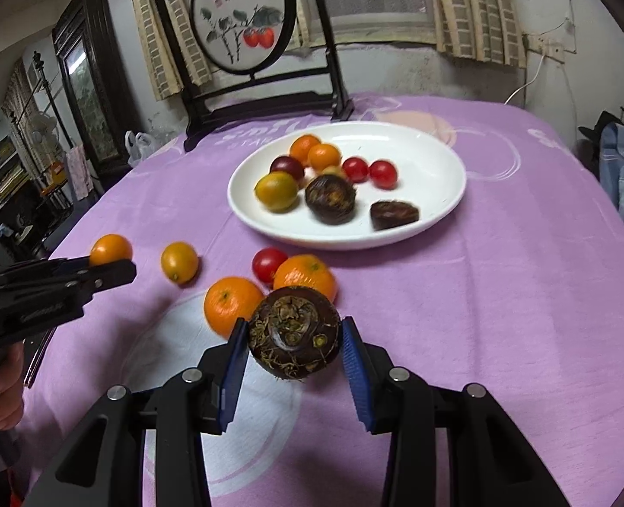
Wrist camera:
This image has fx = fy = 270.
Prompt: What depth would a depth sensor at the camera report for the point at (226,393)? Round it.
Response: around 7 cm

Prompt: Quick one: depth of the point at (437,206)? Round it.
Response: around 23 cm

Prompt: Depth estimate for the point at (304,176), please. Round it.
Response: around 28 cm

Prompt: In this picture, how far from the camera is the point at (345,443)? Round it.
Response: around 12 cm

